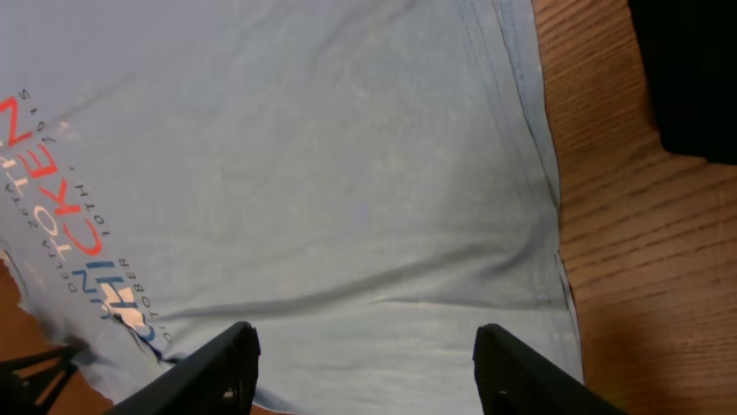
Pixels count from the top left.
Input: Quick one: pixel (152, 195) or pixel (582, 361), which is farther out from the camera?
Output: pixel (152, 195)
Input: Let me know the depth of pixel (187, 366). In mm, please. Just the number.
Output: 68
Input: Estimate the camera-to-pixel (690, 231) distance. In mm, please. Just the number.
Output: 189
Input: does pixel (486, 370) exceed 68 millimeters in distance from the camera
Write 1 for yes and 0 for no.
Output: 1
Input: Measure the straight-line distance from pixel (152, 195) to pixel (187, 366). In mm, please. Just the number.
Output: 321
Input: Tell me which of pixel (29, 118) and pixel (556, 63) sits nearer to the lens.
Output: pixel (556, 63)
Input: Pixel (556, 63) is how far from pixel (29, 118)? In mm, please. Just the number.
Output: 467
